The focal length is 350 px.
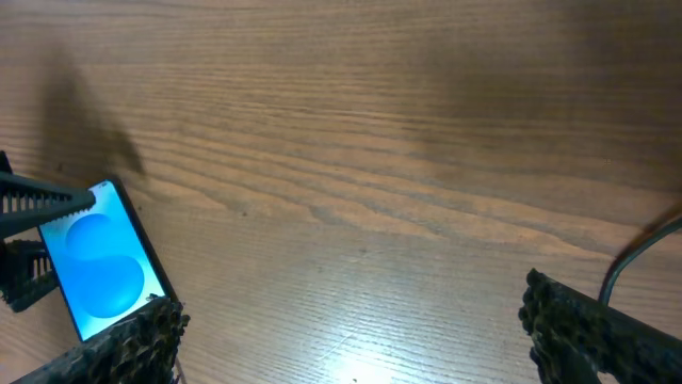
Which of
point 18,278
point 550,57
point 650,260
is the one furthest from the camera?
point 18,278

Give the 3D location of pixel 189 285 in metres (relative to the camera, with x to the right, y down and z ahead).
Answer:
(-0.134, 0.086, 0.311)

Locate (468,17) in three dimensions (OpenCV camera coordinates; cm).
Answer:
(10.0, -13.2, 26.4)

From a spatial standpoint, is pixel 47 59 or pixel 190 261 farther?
pixel 47 59

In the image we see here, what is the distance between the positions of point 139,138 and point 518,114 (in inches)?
13.70

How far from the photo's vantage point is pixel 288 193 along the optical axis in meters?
0.292

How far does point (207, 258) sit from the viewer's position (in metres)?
0.308

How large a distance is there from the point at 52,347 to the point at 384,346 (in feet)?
1.137

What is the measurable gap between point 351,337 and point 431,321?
61 mm

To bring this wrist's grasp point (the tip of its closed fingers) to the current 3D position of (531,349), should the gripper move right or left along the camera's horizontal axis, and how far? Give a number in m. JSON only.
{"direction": "right", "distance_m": 0.045}

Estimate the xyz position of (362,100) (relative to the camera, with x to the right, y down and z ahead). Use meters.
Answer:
(0.020, -0.073, 0.282)

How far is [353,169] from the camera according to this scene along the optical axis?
27.7cm

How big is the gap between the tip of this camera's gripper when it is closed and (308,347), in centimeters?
19.8

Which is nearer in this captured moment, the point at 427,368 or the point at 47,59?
the point at 427,368

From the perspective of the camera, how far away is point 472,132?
25.2 centimetres

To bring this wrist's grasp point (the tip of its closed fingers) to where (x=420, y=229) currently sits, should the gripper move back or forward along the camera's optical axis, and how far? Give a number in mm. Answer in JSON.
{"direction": "forward", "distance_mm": 161}

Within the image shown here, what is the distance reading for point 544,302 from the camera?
0.082 metres

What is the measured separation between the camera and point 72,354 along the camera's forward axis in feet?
0.213

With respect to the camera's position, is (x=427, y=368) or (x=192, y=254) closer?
(x=427, y=368)

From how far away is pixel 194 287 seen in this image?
0.309 m

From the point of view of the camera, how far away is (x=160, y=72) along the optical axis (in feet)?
1.160

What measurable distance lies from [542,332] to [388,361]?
19.7cm

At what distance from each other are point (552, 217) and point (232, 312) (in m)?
0.257

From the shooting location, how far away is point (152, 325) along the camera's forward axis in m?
0.085

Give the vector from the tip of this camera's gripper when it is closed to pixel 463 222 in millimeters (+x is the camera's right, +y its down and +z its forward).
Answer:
(90, -12, 152)

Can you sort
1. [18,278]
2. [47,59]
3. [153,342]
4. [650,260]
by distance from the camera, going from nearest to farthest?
[153,342], [650,260], [18,278], [47,59]

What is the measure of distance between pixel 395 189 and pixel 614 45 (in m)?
0.176
